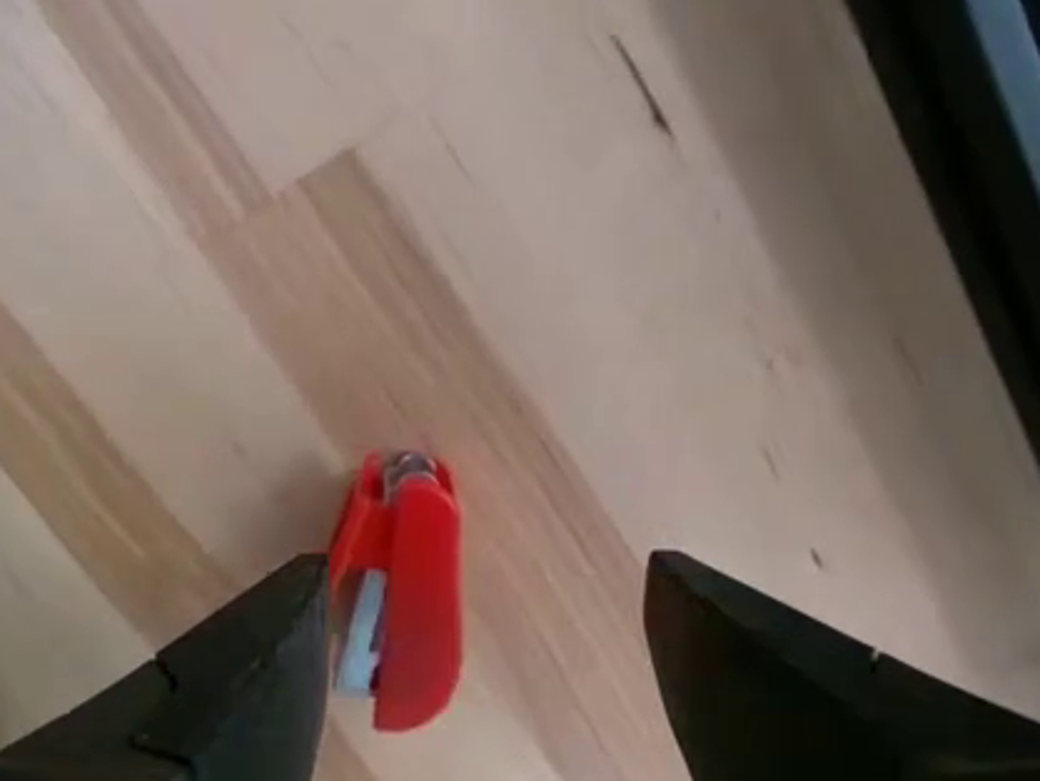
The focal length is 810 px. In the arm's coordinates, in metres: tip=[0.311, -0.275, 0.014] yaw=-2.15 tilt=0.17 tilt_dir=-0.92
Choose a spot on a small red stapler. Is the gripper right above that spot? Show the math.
Small red stapler: pixel (400, 595)
Spot straight below the gripper: (481, 539)
Offset right in the image ≈ -0.013 m
Offset up in the image ≈ -0.002 m
Image right, in the arm's axes = (cos(yaw), sin(yaw)) = (cos(-2.15), sin(-2.15)) = (-0.547, -0.837)
Image up, in the arm's axes = (-sin(yaw), cos(yaw)) = (0.837, -0.547)
Move = offset right · image right + offset up · image up = -0.013 · (-0.547, -0.837) + (-0.002) · (0.837, -0.547) = (0.005, 0.012) m
New position = tip + move = (0.311, -0.275) + (0.005, 0.012) = (0.316, -0.263) m
Length of the move = √(0.005² + 0.012²) = 0.013 m
Lined up (within 0.02 m)? 0.013 < 0.02, so yes
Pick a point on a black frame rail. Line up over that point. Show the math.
Black frame rail: pixel (1033, 295)
Spot straight below the gripper: (481, 539)
Offset right in the image ≈ 0.078 m
Offset up in the image ≈ 0.038 m
Image right, in the arm's axes = (cos(yaw), sin(yaw)) = (cos(-2.15), sin(-2.15)) = (-0.547, -0.837)
Image up, in the arm's axes = (-sin(yaw), cos(yaw)) = (0.837, -0.547)
Move = offset right · image right + offset up · image up = 0.078 · (-0.547, -0.837) + 0.038 · (0.837, -0.547) = (-0.011, -0.086) m
New position = tip + move = (0.311, -0.275) + (-0.011, -0.086) = (0.300, -0.361) m
Length of the move = √((-0.011)² + (-0.086)²) = 0.087 m
Lined up already (within 0.02 m)? 0.087 ≥ 0.02, so no
